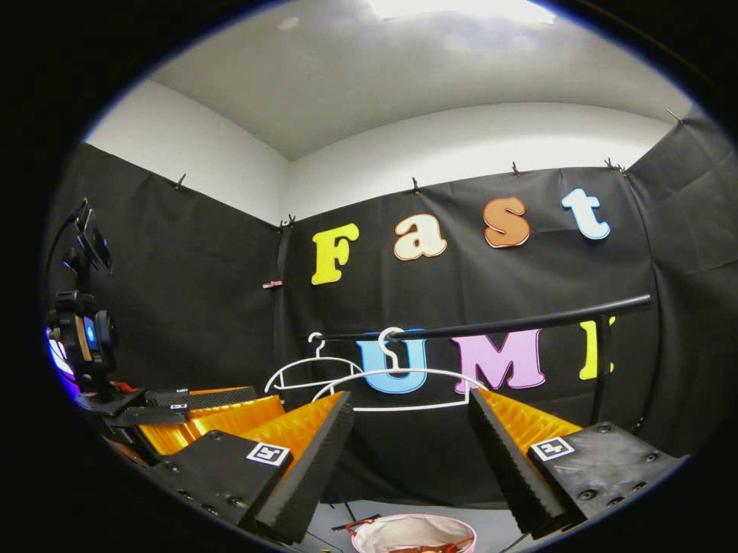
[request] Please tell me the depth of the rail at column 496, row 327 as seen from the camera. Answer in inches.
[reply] 10.5 in.
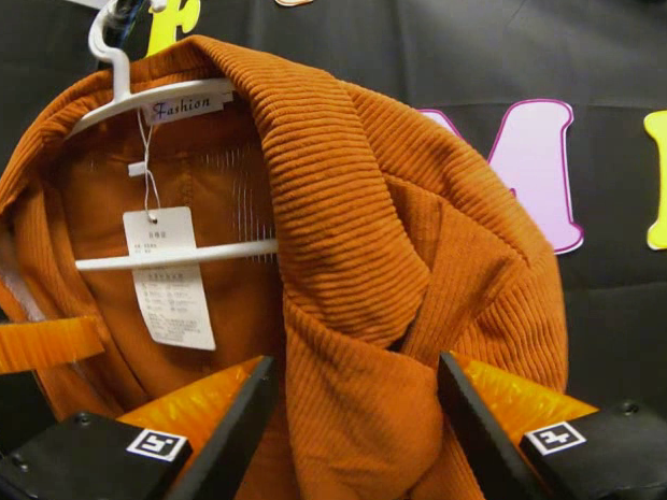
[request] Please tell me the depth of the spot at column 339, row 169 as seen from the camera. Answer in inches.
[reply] 4.5 in.
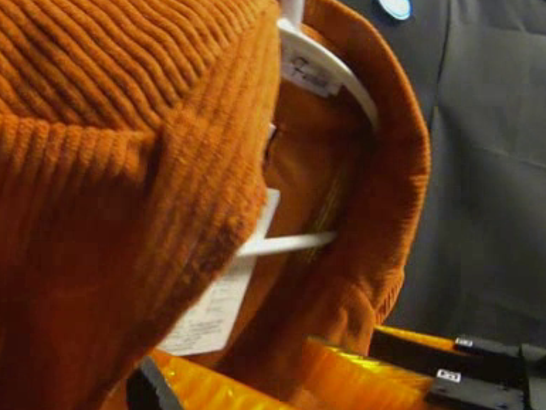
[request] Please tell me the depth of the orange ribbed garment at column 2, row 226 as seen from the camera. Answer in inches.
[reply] 3.3 in.
